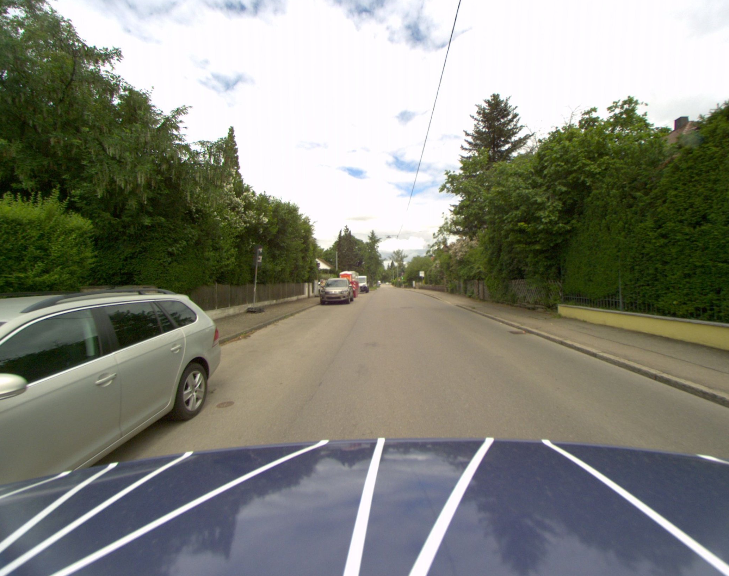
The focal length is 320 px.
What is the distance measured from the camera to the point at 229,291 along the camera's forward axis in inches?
503

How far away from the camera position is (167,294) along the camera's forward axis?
904 centimetres

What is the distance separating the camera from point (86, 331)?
2.82 metres

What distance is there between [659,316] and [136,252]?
12372 mm

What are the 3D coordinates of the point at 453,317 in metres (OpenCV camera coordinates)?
(3.66, 1.20, 12.93)

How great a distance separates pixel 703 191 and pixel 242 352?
10048 mm

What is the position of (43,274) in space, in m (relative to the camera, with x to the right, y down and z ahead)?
(-5.45, -0.24, 5.79)

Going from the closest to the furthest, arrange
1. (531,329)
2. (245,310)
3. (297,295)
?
(531,329), (245,310), (297,295)

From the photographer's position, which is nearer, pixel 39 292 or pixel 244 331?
pixel 39 292

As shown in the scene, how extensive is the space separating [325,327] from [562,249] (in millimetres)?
8391

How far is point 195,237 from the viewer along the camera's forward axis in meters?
9.52

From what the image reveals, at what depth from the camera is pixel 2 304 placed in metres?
5.29

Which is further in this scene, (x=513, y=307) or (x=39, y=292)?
(x=513, y=307)

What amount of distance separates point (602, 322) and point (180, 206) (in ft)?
38.8

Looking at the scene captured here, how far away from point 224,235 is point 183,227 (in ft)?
6.49

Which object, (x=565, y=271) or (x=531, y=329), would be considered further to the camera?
(x=565, y=271)

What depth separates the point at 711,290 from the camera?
5.49m

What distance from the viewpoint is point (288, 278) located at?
2063cm

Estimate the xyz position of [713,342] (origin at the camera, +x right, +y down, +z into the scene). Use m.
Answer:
(6.26, 0.98, 5.43)

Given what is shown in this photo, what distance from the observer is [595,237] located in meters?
8.64

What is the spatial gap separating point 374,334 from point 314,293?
61.5ft

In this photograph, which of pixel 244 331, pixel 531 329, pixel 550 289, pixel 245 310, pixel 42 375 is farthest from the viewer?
pixel 245 310

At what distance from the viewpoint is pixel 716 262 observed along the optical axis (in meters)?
5.37
